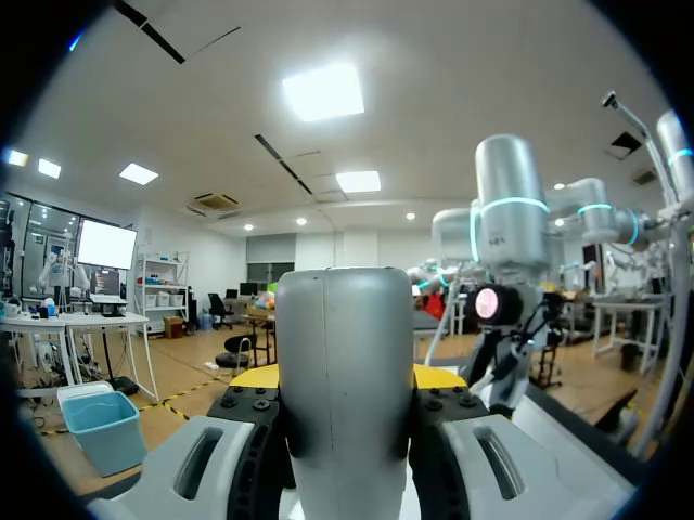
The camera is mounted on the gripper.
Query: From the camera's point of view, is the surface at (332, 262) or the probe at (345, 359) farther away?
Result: surface at (332, 262)
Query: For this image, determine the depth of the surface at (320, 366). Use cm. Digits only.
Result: 6.8
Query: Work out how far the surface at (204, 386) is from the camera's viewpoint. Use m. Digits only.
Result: 1.744
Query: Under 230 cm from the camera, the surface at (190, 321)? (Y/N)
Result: N.
